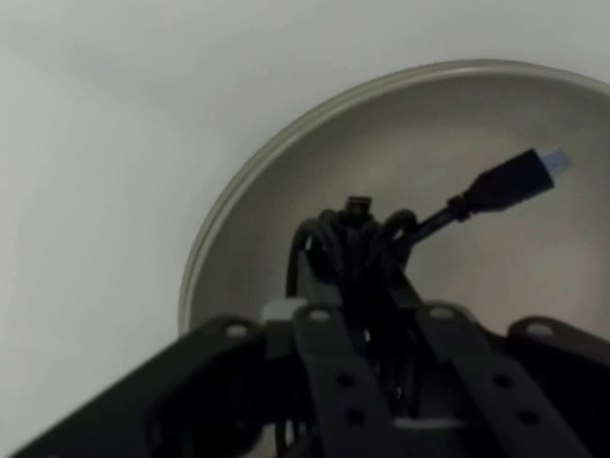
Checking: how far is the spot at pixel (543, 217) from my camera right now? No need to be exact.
It's 11 inches away.
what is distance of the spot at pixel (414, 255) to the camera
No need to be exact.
Its depth is about 11 inches.
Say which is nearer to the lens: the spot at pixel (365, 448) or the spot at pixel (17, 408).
Closer: the spot at pixel (365, 448)
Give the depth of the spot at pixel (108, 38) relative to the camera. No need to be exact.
Looks like 9 inches.
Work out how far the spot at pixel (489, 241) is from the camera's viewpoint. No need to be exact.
Close to 11 inches.
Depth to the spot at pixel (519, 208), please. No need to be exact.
The spot at pixel (519, 208) sits about 11 inches away.
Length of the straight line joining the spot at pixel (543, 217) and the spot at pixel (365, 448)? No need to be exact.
That's roughly 9 inches.
